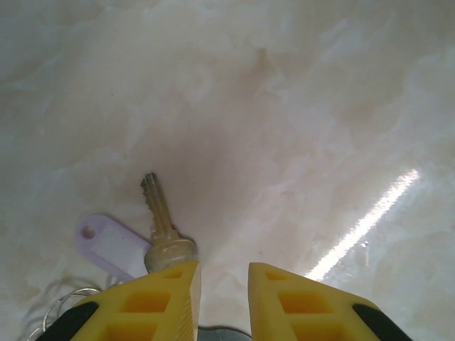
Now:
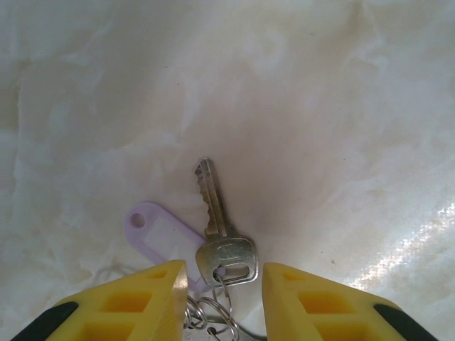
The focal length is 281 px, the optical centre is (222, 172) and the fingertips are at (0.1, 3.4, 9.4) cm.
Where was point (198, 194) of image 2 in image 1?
[144, 204]
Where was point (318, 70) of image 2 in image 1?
[237, 99]
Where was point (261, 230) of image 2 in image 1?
[201, 231]
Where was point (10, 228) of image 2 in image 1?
out of view
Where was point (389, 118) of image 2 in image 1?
[293, 135]
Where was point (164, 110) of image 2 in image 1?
[111, 132]
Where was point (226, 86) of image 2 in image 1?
[165, 111]
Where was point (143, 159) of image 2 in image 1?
[92, 175]
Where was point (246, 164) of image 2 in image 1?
[184, 176]
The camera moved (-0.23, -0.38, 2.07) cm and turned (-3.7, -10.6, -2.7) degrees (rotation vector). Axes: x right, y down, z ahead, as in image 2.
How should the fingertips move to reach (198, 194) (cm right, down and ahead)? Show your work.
In image 1: (144, 204)
Lens distortion: small
Corrected for the turn = (144, 204) rotated by (3.7, 10.6, 2.7) degrees = (197, 183)
Disparity in y = 183 - 194 = -11 px
Pixels from centre = 183 - 172 = 11 px
Depth = (focal length * move down - pixels from centre * move ahead) / disparity = (281 * (-0.38) - 11 * 2.07) / (-11) = (-106.78 - 22.77) / (-11) = -129.55 / (-11) = 11.8 cm
Right of the camera = (x - centre x) * depth / focal length = (198 - 222) * 11.8 / 281 = -1.0 cm
Down from the camera = (y - centre y) * depth / focal length = (194 - 172) * 11.8 / 281 = 0.9 cm
Offset = (right, down, depth) - fingertips = (-1.0, 0.9, 11.8) - (0.1, 3.4, 9.4) = (-1.1, -2.5, 2.4) cm
Between the fingers? no
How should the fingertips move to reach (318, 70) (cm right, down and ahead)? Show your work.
In image 1: (237, 99)
Lens distortion: small
Corrected for the turn = (237, 99) rotated by (3.7, 10.6, 2.7) degrees = (295, 79)
Disparity in x = 295 - 318 = -23 px
Pixels from centre = 295 - 222 = 73 px
Depth = (focal length * move right - pixels from centre * move ahead) / disparity = (281 * (-0.23) - 73 * 2.07) / (-23) = (-64.63 - 151.11) / (-23) = -215.74 / (-23) = 9.4 cm
Right of the camera = (x - centre x) * depth / focal length = (318 - 222) * 9.4 / 281 = 3.2 cm
Down from the camera = (y - centre y) * depth / focal length = (70 - 172) * 9.4 / 281 = -3.4 cm
Offset = (right, down, depth) - fingertips = (3.2, -3.4, 9.4) - (0.1, 3.4, 9.4) = (3.1, -6.8, 0.0) cm
Between the fingers? no
